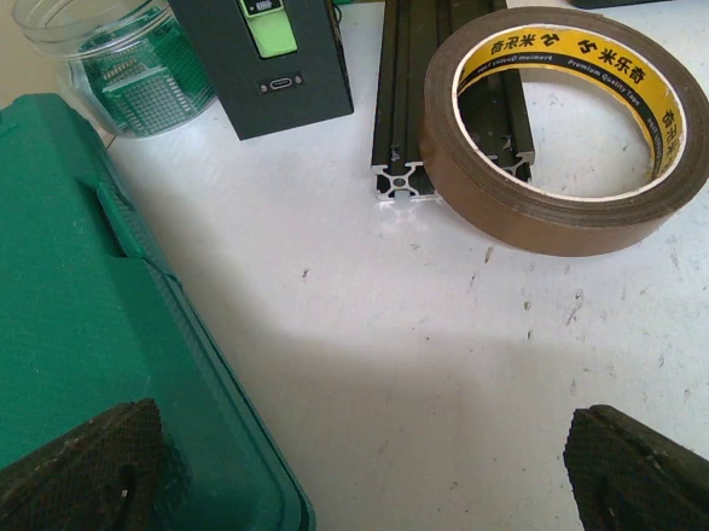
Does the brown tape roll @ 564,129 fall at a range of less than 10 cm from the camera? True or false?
false

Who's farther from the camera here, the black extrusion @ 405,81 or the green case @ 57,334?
the black extrusion

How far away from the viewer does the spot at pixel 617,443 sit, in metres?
0.080 m

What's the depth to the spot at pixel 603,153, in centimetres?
17.9 cm

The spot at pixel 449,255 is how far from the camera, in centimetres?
17.6 cm

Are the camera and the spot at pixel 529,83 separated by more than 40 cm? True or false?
false

